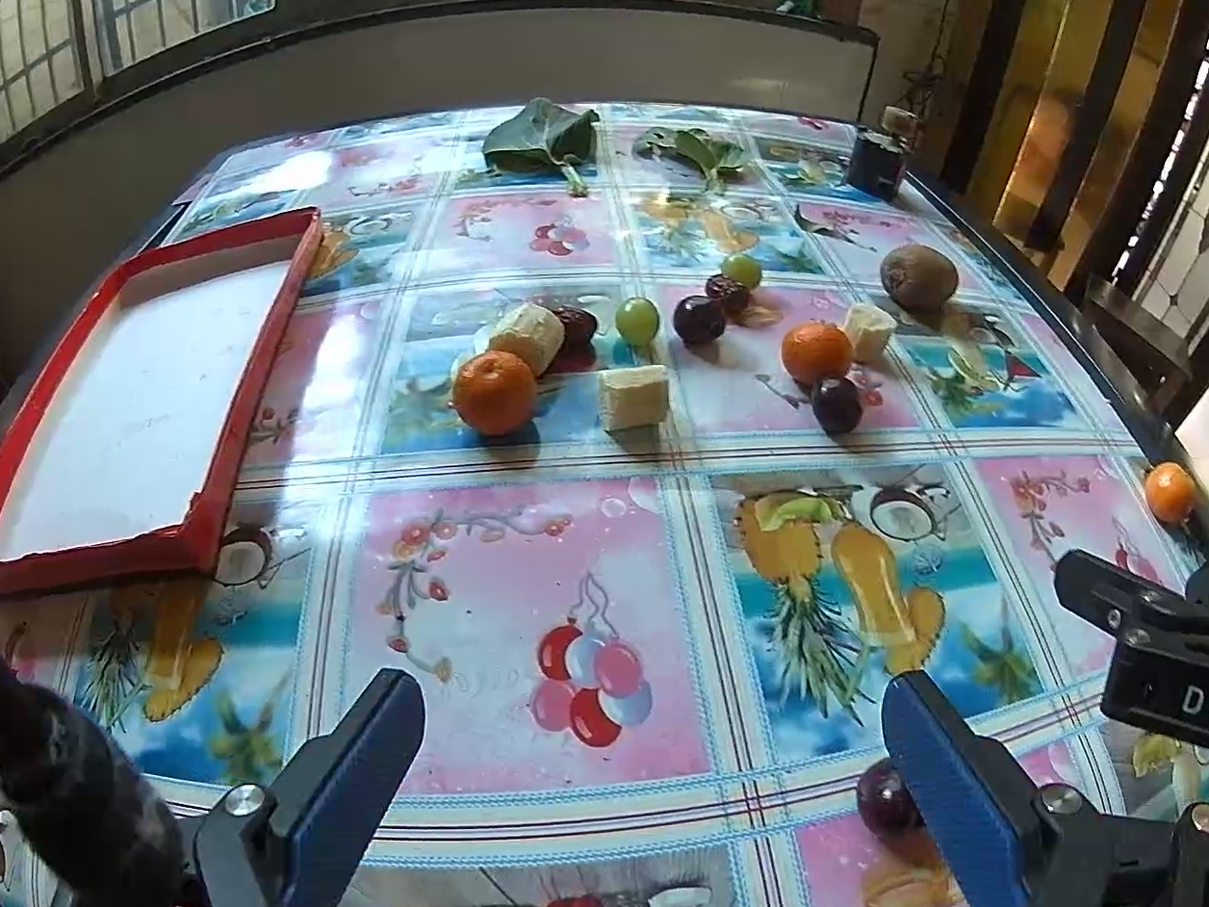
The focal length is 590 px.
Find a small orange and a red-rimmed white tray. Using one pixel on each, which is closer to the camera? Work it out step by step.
Small orange: pixel (495, 384), depth ~ 23.7 cm
Red-rimmed white tray: pixel (195, 310), depth ~ 30.6 cm
Compare the depths: 23.7 < 30.6
Closer to the camera: small orange
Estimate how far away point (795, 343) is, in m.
0.28
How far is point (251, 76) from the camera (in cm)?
82.6
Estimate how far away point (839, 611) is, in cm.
21.8
